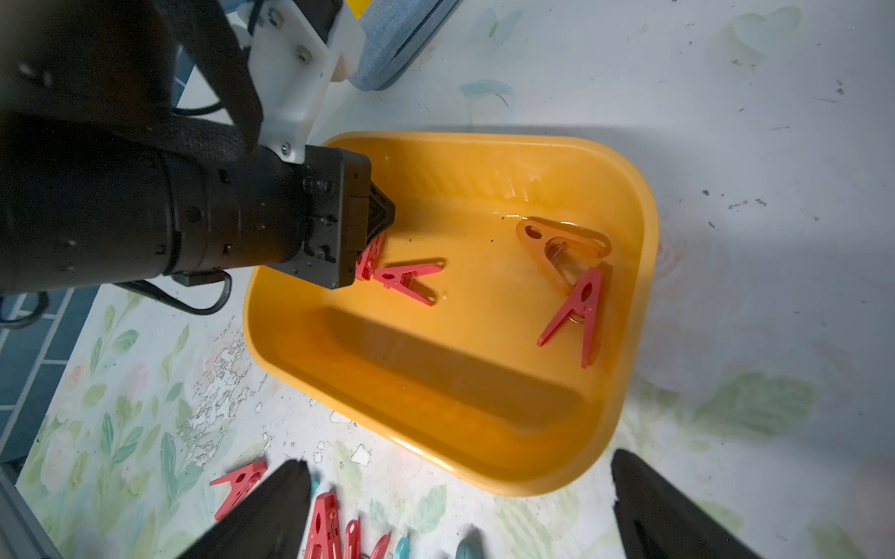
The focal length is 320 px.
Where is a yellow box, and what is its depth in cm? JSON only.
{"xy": [484, 396], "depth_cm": 21.3}
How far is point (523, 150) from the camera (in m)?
0.178
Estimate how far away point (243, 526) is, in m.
0.073
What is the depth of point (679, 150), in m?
0.205
